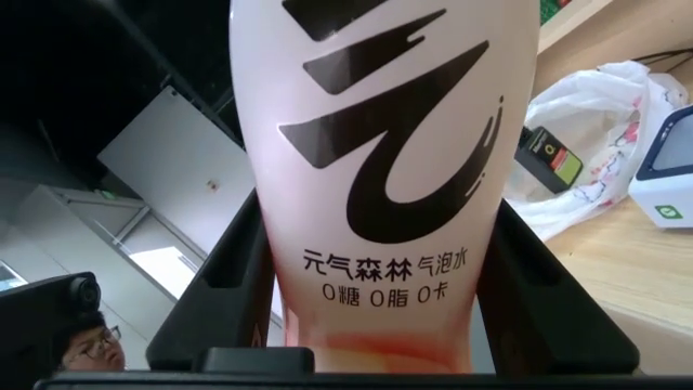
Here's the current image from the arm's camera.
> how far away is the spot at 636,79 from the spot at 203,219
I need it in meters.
3.47 m
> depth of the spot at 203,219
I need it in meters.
3.44 m
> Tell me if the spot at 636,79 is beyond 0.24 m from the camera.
yes
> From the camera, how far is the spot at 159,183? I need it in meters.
3.40 m
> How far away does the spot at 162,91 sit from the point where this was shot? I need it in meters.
3.44 m
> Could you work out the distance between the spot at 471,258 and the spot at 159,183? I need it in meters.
3.79 m
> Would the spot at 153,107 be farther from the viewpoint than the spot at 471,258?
yes
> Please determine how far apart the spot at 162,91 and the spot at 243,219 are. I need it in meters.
3.91 m
